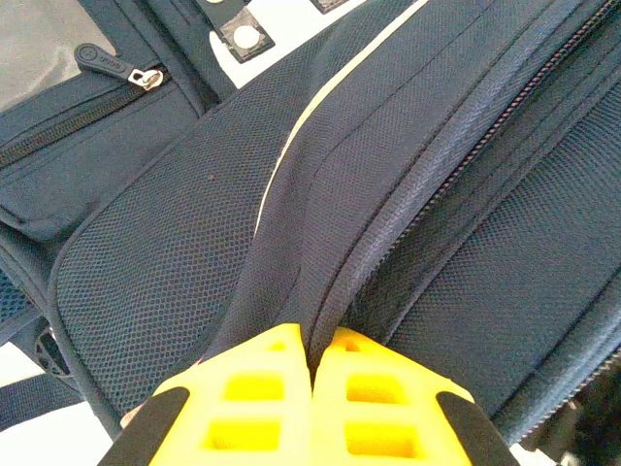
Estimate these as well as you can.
What depth does the camera see pixel (434, 190) at? No need to be exact.
Roughly 85 mm
Determine whether pixel (349, 375) is positioned farther from the camera than the student bag at pixel (147, 253). Yes or no?
No
Judging from the image, how far is pixel (274, 426) from the student bag at pixel (147, 253)? No need to be exact.
Roughly 101 mm
Give the depth of pixel (274, 426) relative to the camera. No need to be exact.
Roughly 57 mm
Compute the depth of pixel (516, 128) in camera coordinates. No need to be exact.
Roughly 99 mm
Depth of pixel (358, 165) from the viewer? No need to be exact.
Roughly 96 mm
What distance separates pixel (322, 115) from the camera? No need to be exact.
Roughly 112 mm
